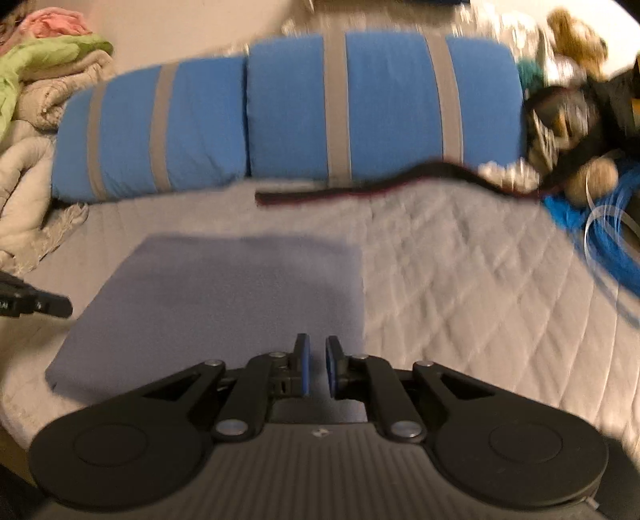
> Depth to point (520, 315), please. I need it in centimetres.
Around 25.2 cm
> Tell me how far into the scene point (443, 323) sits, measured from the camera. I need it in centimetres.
Around 26.1 cm
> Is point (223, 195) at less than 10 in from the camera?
Nope
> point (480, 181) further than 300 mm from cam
Yep
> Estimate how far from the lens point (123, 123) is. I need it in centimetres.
Around 54.1 cm
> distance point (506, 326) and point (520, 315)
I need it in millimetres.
Around 27 mm
